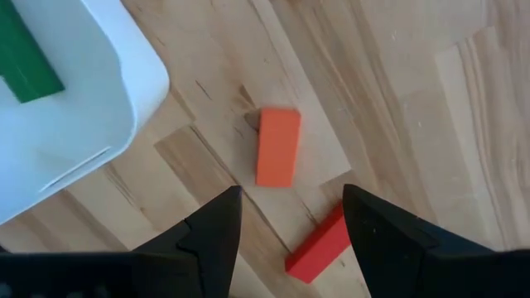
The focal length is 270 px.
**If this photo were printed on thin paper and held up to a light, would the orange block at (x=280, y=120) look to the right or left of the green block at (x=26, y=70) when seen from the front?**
right

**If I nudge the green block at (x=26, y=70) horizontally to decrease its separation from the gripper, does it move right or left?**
right

